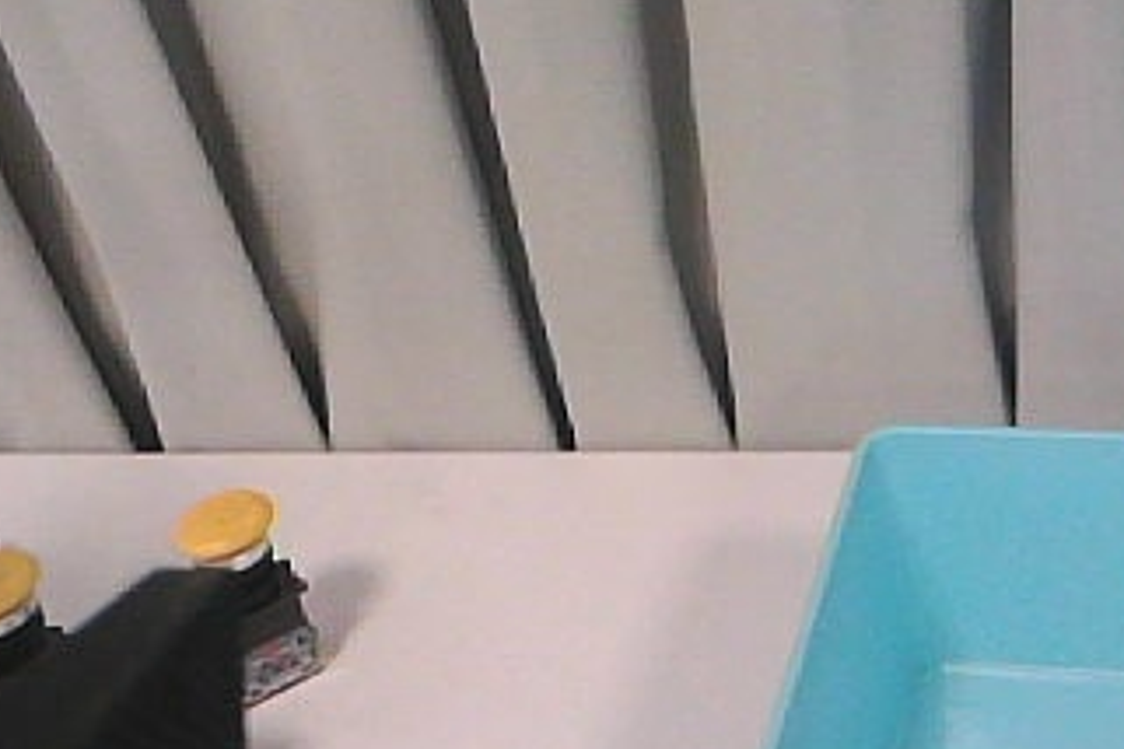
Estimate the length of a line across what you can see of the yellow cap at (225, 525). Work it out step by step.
Physical size ~ 4.0 cm
Endpoints: (179, 549), (276, 500)
Size in the image = sqrt((276 - 179)**2 + (549 - 500)**2) = 109 px
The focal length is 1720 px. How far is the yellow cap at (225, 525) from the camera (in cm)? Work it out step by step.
Depth = focal length * physical size / size in the image = 1720 * 4.0 / 109 = 63.1 cm
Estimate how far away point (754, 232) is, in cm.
71.0
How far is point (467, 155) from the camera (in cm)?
74.2
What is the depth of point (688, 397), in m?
0.780
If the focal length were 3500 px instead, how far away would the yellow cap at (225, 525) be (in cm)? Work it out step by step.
Depth = focal length * physical size / size in the image = 3500 * 4.0 / 109 = 128.4 cm
